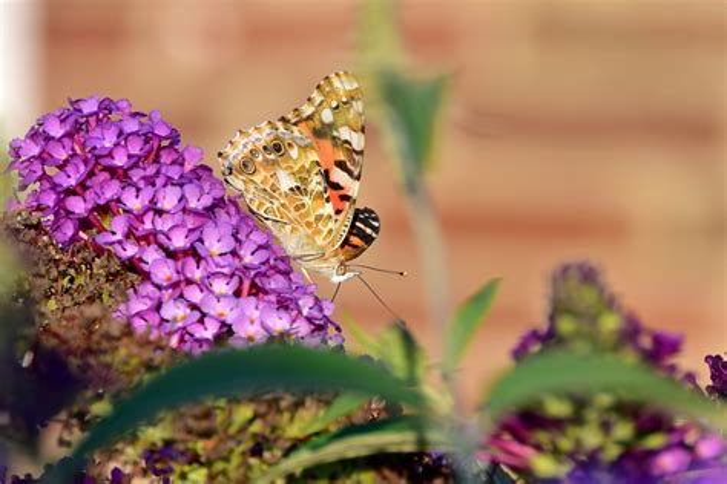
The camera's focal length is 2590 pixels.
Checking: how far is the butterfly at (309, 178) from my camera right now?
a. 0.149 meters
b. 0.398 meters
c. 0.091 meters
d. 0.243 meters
b. 0.398 meters
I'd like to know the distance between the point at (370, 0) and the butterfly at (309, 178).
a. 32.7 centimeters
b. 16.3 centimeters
b. 16.3 centimeters
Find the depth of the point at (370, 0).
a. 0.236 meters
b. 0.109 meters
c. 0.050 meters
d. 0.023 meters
a. 0.236 meters
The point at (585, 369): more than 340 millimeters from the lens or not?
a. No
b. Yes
a. No
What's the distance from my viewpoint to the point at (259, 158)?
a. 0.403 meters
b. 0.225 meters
a. 0.403 meters
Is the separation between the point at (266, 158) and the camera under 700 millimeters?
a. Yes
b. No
a. Yes
